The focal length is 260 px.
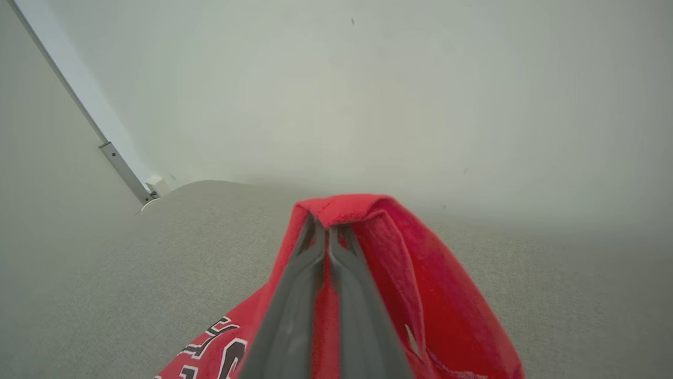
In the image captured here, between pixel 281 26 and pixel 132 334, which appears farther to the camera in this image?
pixel 281 26

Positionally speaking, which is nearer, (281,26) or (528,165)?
(528,165)

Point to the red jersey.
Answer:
(368, 237)

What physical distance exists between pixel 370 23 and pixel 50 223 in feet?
3.536

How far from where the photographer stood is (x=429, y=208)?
496 millimetres

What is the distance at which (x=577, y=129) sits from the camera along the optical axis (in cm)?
32.0

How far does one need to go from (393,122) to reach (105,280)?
1.596ft

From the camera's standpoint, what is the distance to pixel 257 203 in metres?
0.427

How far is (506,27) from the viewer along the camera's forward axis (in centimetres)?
29.9

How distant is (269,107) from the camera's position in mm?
538

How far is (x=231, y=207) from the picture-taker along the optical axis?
16.78 inches

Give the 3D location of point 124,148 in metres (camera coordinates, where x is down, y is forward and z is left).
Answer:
(-0.224, 0.916, 0.774)

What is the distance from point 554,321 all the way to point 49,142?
48.30 inches

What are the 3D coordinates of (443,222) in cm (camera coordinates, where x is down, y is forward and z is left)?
(1.7, 33.1, -13.7)

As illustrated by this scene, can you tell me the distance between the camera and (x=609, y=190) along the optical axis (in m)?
0.340

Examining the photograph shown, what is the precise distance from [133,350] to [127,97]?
0.827m

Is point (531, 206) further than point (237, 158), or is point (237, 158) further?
point (237, 158)

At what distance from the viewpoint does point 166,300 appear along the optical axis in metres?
0.292
